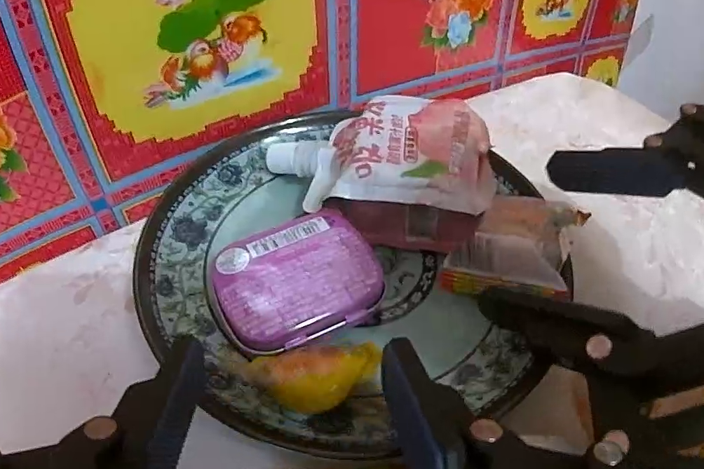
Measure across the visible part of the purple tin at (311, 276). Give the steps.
Real size ≈ 6.2 cm
Opposite edges: (213, 313), (376, 253)
Apparent size = √((376 - 213)² + (313 - 253)²) = 174 px
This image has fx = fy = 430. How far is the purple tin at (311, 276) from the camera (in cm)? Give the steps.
Distance from the camera = focal length × real size / apparent size = 430 × 6.2 / 174 = 15.3 cm
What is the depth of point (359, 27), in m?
0.21
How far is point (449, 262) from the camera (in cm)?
15.5
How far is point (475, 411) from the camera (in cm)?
11.4
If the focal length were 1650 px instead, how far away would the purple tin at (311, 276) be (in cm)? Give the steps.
Distance from the camera = focal length × real size / apparent size = 1650 × 6.2 / 174 = 58.8 cm
